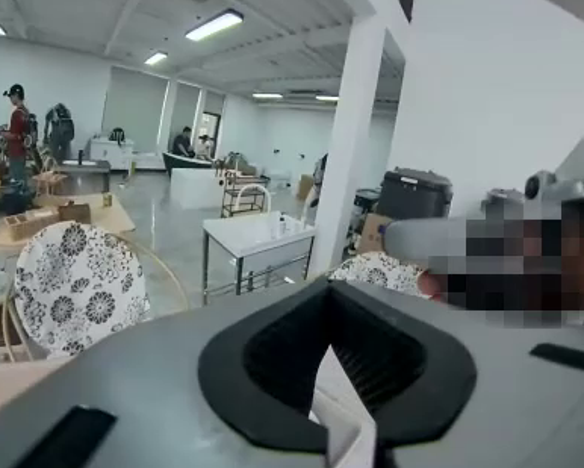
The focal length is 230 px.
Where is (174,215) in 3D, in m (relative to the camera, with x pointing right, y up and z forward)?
(-1.883, 0.226, 3.562)

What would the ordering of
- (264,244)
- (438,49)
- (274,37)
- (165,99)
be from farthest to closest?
(165,99) > (274,37) > (438,49) > (264,244)

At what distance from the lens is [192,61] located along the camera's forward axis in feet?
12.825

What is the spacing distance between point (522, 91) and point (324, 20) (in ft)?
7.676

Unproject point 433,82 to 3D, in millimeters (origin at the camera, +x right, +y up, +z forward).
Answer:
(1553, 1600, 1829)

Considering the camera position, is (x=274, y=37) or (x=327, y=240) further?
(x=274, y=37)

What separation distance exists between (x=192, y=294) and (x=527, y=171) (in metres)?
3.388

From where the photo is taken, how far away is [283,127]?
17.748 ft

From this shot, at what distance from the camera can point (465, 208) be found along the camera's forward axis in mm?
1990

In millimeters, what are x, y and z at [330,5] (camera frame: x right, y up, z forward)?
(319, 2214, 1498)

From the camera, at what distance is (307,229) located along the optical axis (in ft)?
5.748

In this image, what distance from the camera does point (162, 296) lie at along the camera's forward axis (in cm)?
191.4

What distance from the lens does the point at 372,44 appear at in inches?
53.43

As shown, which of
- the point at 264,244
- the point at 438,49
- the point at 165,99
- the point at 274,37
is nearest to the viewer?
the point at 264,244

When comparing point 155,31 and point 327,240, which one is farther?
point 155,31

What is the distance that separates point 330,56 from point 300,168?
294.1cm

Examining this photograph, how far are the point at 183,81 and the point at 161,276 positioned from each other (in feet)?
16.159

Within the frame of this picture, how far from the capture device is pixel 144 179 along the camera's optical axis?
16.535 ft

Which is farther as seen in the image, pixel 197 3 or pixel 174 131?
pixel 174 131

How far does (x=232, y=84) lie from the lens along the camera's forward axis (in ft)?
15.995

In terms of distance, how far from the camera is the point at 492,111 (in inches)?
61.20

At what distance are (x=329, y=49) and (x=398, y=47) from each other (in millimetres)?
1259

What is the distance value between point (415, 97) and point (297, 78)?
10.239 ft
